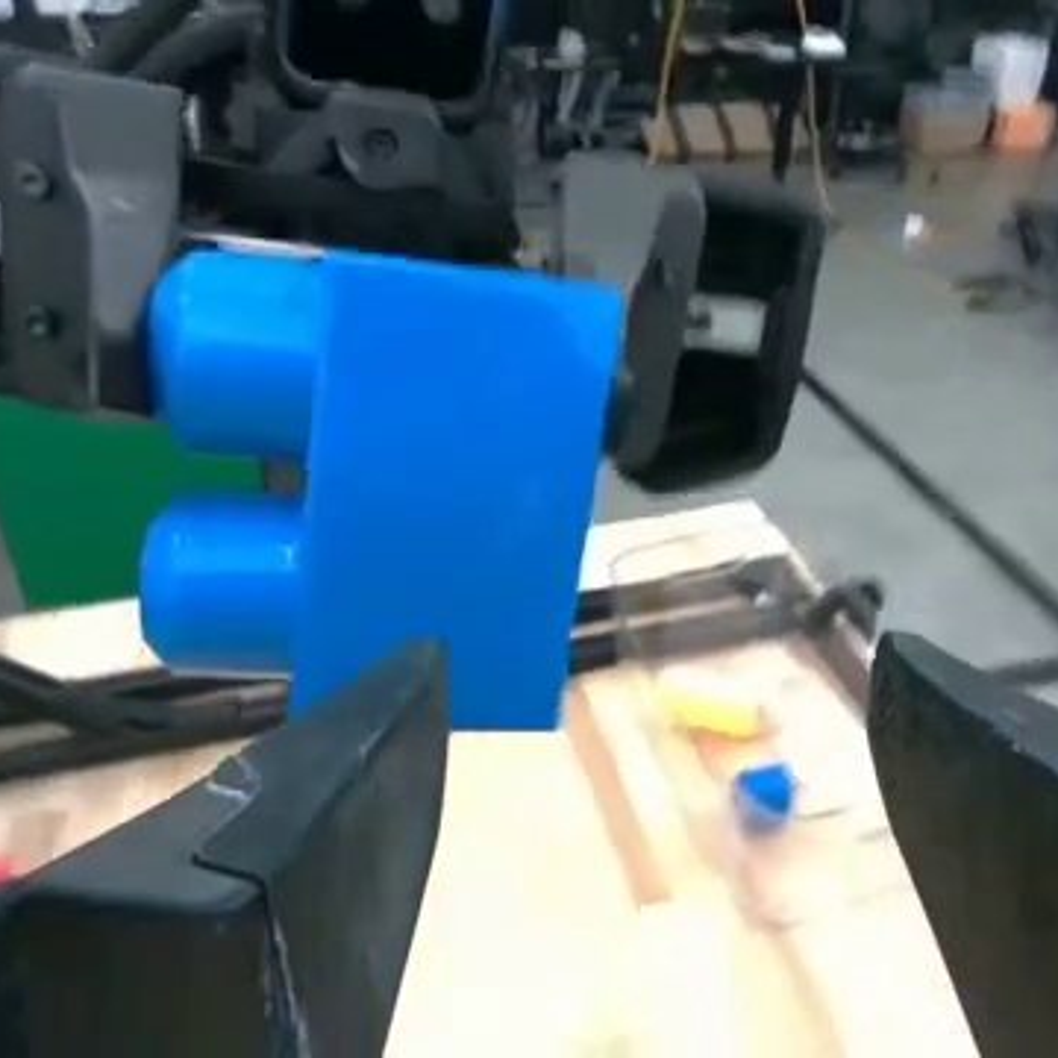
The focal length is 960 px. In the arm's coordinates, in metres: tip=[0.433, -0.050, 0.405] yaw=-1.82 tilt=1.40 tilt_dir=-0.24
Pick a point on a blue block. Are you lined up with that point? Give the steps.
Blue block: pixel (407, 371)
Where the gripper would land, going straight down: below the picture
Error right in the picture ≈ -0.033 m
Error up in the picture ≈ 0.027 m
Picture right, in the arm's axes = (cos(yaw), sin(yaw)) = (cos(-1.82), sin(-1.82)) = (-0.247, -0.969)
Picture up, in the arm's axes = (-sin(yaw), cos(yaw)) = (0.969, -0.247)
Move = error right · picture right + error up · picture up = -0.033 · (-0.247, -0.969) + 0.027 · (0.969, -0.247) = (0.034, 0.025) m
Target = tip + move = (0.433, -0.050) + (0.034, 0.025) = (0.467, -0.025) m
Length of the move = √(0.034² + 0.025²) = 0.042 m
Lined up (within 0.02 m)? 0.042 ≥ 0.02, so no
